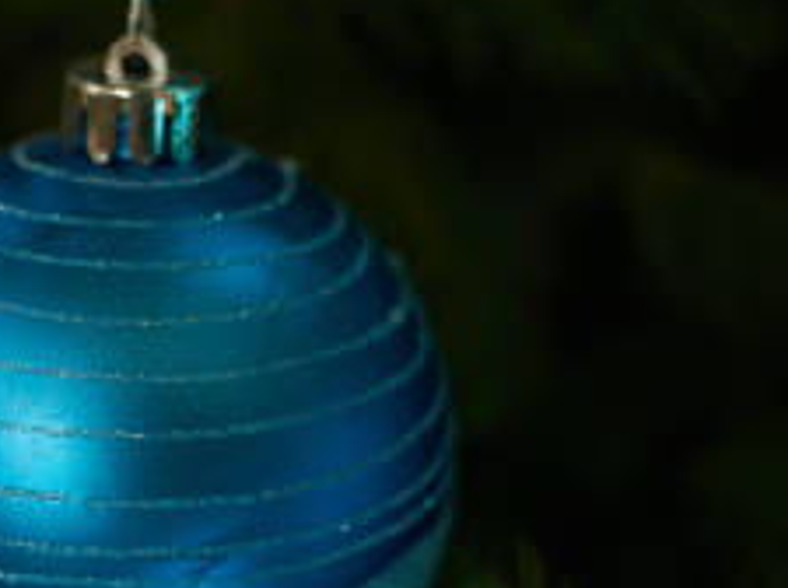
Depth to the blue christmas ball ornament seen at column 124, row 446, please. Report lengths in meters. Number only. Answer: 0.284
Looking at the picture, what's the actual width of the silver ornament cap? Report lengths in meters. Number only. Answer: 0.017
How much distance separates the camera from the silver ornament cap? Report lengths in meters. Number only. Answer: 0.304
